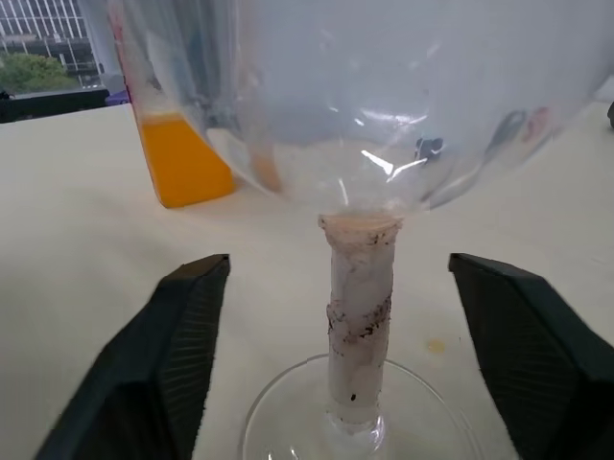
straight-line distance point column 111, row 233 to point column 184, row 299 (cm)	19.8
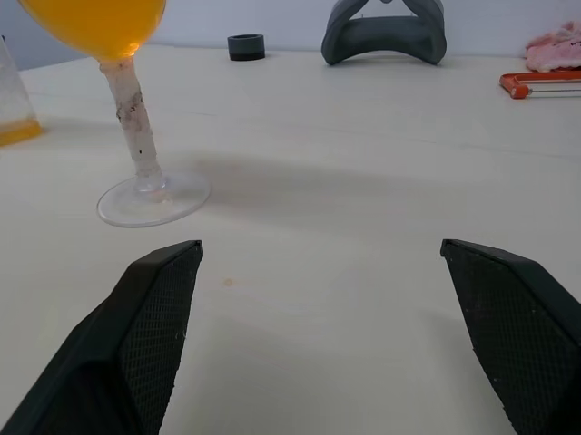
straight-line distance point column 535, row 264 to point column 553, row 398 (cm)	2.6
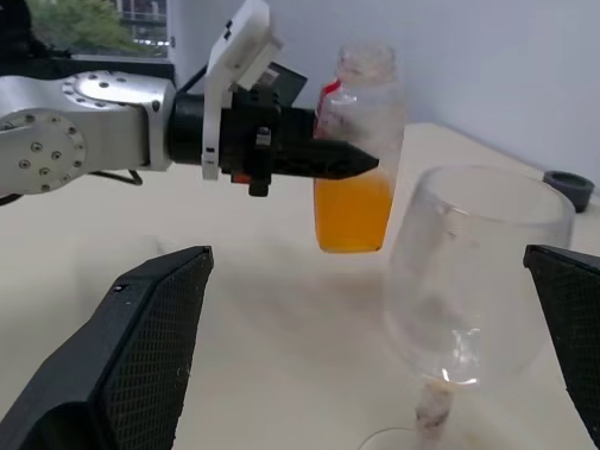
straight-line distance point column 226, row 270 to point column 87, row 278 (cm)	11.2
